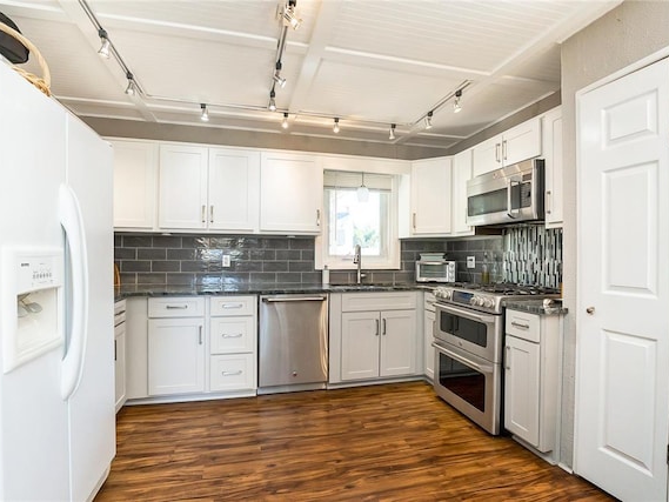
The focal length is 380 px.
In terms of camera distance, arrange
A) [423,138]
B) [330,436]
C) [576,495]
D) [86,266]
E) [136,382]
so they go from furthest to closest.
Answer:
[423,138] > [136,382] > [330,436] > [576,495] > [86,266]

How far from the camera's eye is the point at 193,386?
3154mm

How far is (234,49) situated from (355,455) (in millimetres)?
2589

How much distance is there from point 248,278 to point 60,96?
2157 mm

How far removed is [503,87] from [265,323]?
2.67 metres

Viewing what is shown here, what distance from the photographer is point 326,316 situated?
3.40 meters

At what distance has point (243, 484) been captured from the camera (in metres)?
2.00

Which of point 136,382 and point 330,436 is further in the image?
point 136,382

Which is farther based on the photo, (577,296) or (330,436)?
(330,436)

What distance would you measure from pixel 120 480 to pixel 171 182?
2.31 metres

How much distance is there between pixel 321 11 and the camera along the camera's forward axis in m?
1.89

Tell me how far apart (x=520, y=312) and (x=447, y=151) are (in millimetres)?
2584

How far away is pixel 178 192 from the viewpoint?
342 centimetres

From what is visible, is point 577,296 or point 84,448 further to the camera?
point 577,296

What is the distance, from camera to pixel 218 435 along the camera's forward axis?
8.41 feet

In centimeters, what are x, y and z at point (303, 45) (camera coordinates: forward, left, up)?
(227, 18, 123)

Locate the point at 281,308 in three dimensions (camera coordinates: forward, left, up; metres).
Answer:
(3.30, 0.46, -0.50)

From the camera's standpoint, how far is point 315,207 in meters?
3.72

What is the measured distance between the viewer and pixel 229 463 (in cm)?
221

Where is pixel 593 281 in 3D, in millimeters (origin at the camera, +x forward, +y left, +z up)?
(1997, -1383, -163)

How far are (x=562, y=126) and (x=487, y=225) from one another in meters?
1.12

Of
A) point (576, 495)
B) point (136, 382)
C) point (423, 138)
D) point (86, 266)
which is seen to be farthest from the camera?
point (423, 138)

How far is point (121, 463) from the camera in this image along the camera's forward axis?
2210 millimetres
